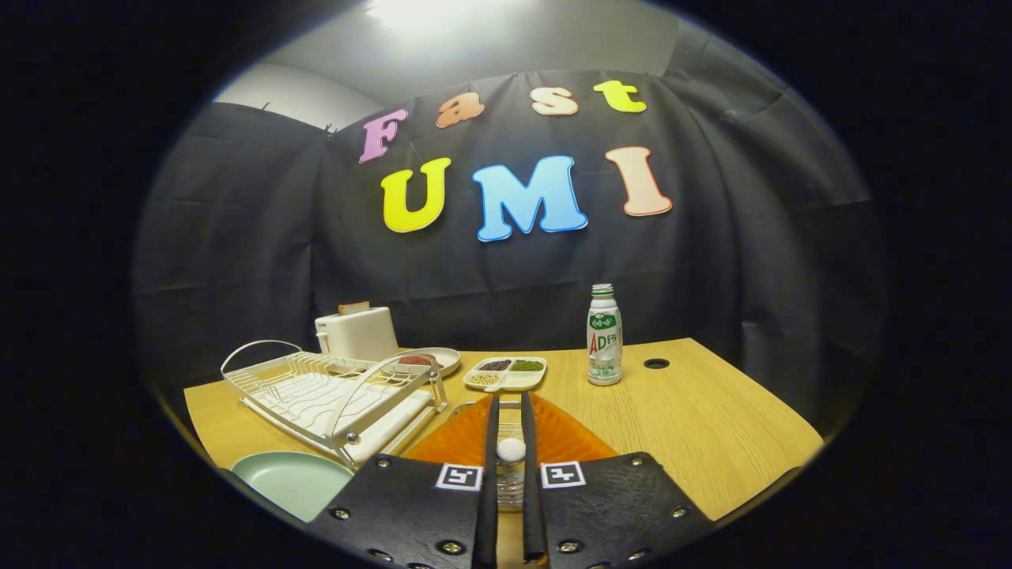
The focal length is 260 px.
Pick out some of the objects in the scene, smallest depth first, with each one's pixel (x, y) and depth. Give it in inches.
- white plastic bottle: [604, 328]; 15.7 in
- white divided plate: [514, 381]; 17.7 in
- white toaster: [368, 335]; 23.0 in
- white divided plate: [448, 358]; 24.3 in
- blue foam letter: [550, 184]; 29.0 in
- yellow foam letter: [397, 217]; 32.8 in
- purple foam letter: [379, 130]; 33.1 in

